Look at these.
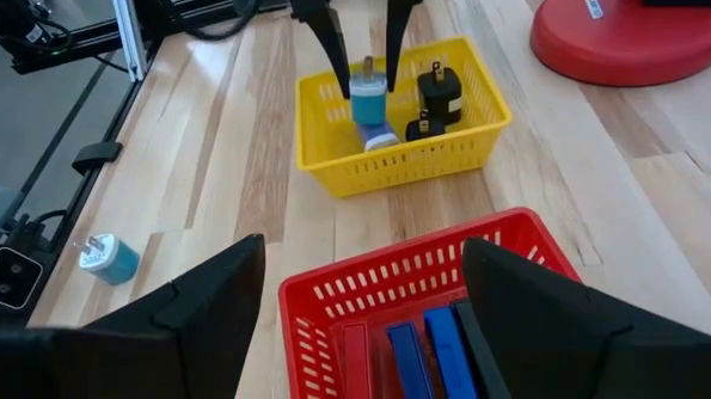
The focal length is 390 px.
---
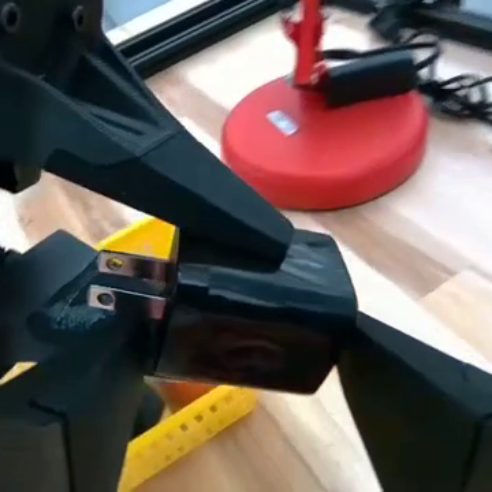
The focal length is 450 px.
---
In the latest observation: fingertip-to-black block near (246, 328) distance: 2.0 cm.
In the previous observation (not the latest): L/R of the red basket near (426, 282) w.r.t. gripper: Right.
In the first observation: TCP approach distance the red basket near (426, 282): 11.4 cm.
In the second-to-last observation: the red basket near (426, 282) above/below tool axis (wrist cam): 8.8 cm down.
